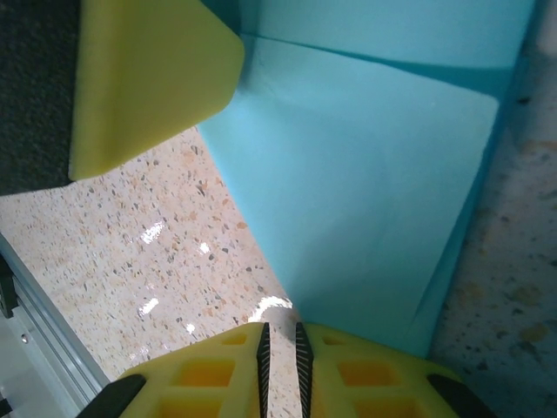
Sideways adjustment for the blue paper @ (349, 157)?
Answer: Right: 1.3 cm
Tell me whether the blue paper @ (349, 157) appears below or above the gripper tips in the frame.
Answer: Above
